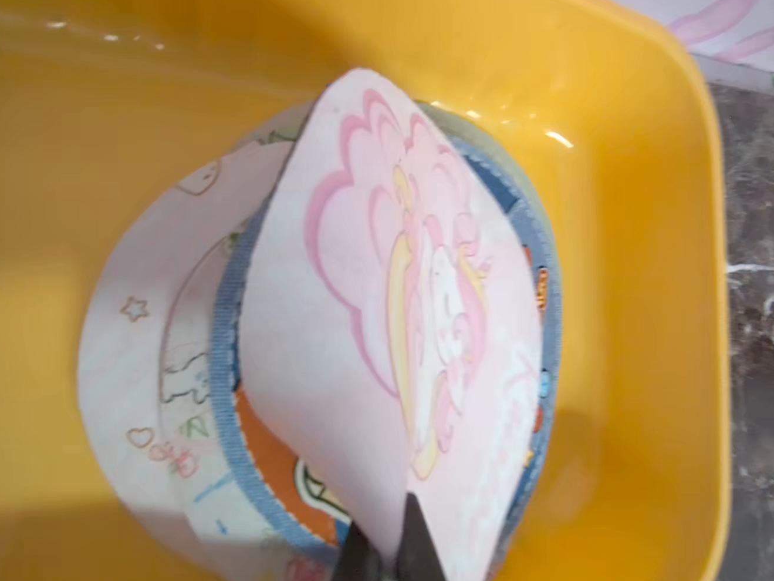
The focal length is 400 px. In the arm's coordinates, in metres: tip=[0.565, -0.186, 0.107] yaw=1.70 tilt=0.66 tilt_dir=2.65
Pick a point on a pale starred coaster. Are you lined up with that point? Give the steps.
Pale starred coaster: pixel (122, 328)
Spot straight below the gripper: (307, 421)
Gap right in the image ~ -0.067 m
Gap up in the image ~ 0.040 m
Image right, in the arm's axes = (cos(yaw), sin(yaw)) = (cos(1.70), sin(1.70)) = (-0.129, 0.992)
Image up, in the arm's axes = (-sin(yaw), cos(yaw)) = (-0.992, -0.129)
Move = gap right * image right + gap up * image up = -0.067 * (-0.129, 0.992) + 0.040 * (-0.992, -0.129) = (-0.031, -0.072) m
Target = tip + move = (0.565, -0.186) + (-0.031, -0.072) = (0.534, -0.258) m
Distance to move = sqrt((-0.031)**2 + (-0.072)**2) = 0.078 m
Lined up (within 0.02 m)? 0.078 >= 0.02, so no
